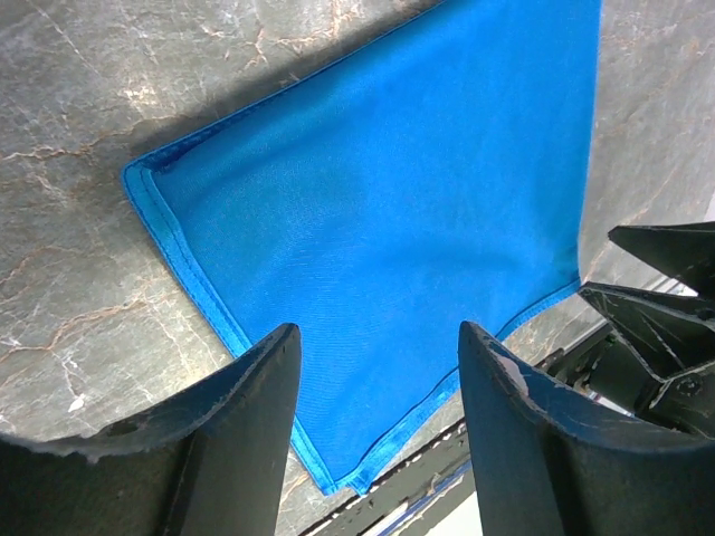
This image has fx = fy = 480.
### How far the fingers are from the cloth seen at (360, 212), in cm? Answer in JSON.
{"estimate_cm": 7.6}

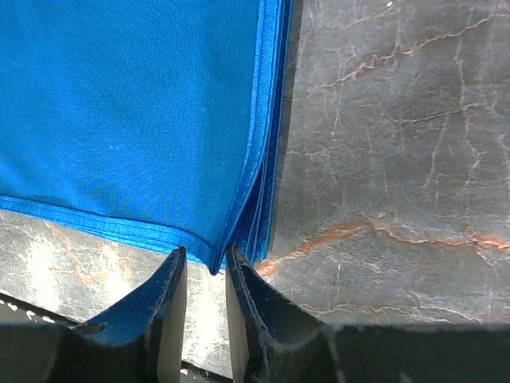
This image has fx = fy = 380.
### How far the fingers are from the cloth seen at (72, 112), in cm? Answer in JSON.
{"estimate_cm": 9.1}

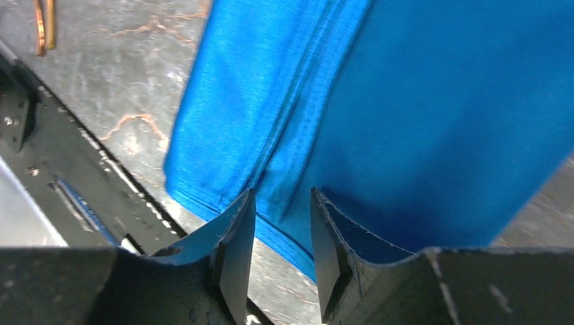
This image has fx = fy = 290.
### How far the fingers are from the blue cloth seen at (391, 101), in cm? Answer in JSON.
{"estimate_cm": 6.9}

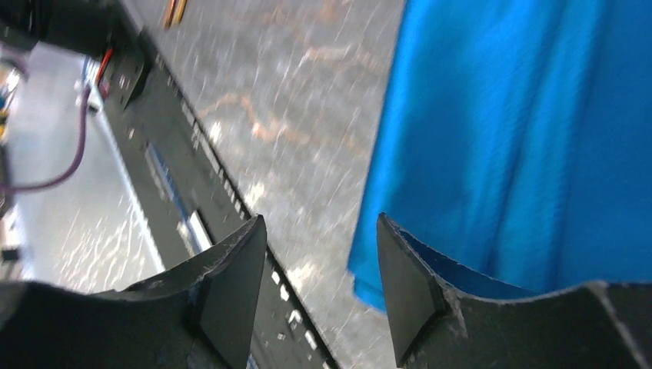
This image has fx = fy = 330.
### How far the fingers are from the blue cloth seen at (510, 171), in cm? Answer in JSON.
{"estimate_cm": 8.6}

